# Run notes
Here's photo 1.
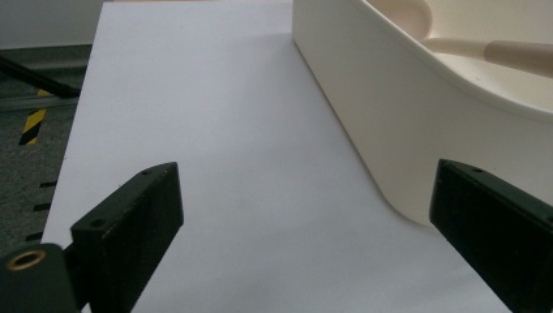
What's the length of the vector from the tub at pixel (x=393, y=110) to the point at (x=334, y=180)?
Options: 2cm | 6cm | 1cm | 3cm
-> 6cm
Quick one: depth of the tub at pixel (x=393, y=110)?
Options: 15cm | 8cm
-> 15cm
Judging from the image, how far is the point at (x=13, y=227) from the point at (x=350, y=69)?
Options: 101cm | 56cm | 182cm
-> 101cm
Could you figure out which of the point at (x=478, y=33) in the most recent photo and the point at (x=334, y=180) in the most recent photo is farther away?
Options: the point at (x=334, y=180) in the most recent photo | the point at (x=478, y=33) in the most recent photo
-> the point at (x=478, y=33) in the most recent photo
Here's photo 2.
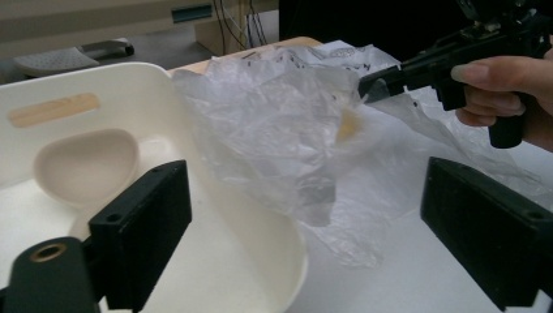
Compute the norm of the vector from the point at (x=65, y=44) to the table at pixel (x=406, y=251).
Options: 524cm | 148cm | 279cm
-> 148cm
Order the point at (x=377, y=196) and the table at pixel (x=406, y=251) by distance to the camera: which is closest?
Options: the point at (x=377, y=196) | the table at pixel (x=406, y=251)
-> the table at pixel (x=406, y=251)
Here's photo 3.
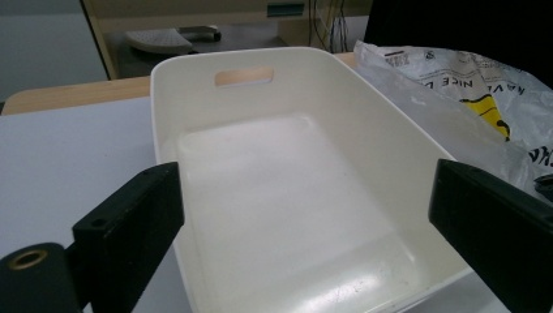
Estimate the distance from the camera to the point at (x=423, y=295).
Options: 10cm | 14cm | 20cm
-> 14cm
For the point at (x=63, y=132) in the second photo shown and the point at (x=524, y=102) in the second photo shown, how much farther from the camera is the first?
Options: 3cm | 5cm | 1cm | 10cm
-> 5cm
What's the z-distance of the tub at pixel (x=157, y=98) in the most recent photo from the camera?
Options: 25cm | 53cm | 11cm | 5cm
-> 25cm
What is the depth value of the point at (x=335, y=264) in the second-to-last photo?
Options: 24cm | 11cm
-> 24cm
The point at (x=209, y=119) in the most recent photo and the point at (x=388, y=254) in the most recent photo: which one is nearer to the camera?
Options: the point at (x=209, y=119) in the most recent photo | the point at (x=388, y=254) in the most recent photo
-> the point at (x=388, y=254) in the most recent photo
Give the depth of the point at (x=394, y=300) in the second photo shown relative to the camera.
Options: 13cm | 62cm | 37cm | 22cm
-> 22cm
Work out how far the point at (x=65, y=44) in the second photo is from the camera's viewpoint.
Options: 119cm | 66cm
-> 119cm
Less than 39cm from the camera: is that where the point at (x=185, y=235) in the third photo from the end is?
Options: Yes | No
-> Yes
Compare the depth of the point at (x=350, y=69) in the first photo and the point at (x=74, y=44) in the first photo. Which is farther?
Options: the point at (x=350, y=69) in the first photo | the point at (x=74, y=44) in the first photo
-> the point at (x=74, y=44) in the first photo
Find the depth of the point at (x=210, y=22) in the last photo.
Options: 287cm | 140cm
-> 140cm
